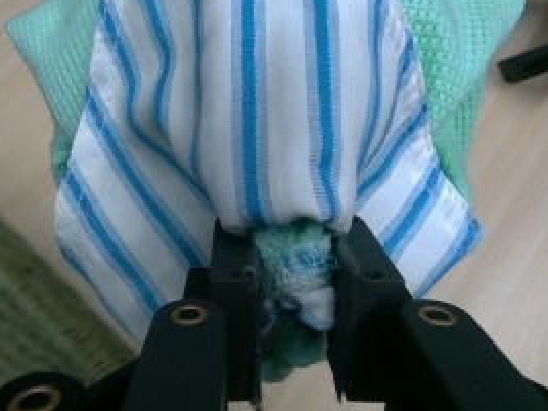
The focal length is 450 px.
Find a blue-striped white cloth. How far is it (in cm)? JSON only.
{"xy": [254, 125], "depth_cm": 8.1}
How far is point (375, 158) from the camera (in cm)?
9.5
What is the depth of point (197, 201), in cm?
10.3
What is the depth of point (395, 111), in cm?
9.3
